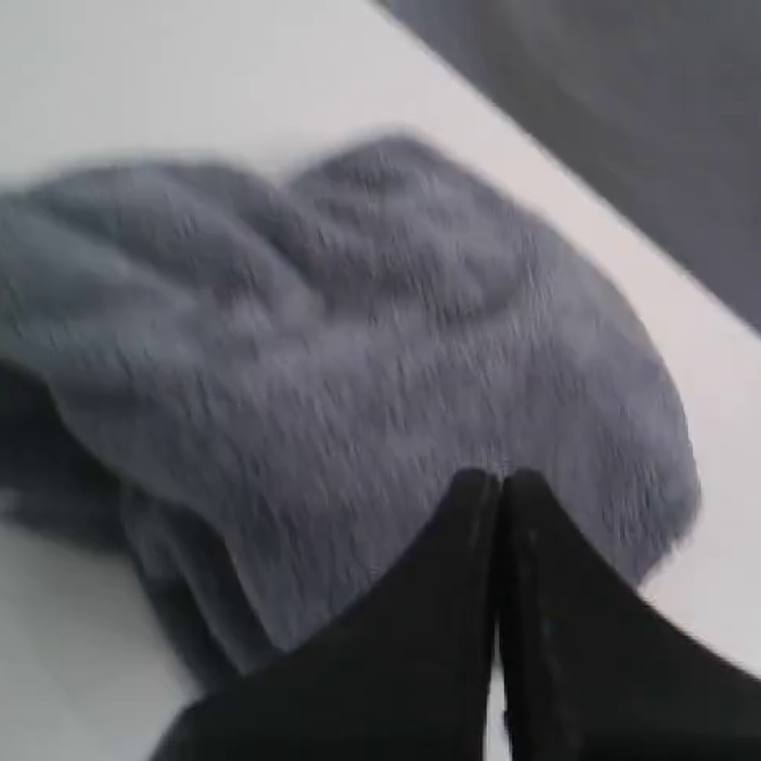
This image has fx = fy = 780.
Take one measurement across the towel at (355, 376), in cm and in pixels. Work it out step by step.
True size ≈ 19.3 cm
Endpoints: (59, 445), (632, 312)
Size in pixels = √((632 - 59)² + (445 - 312)²) = 588 px
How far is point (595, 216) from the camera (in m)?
0.38
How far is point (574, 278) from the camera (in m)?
0.25
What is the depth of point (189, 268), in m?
0.23
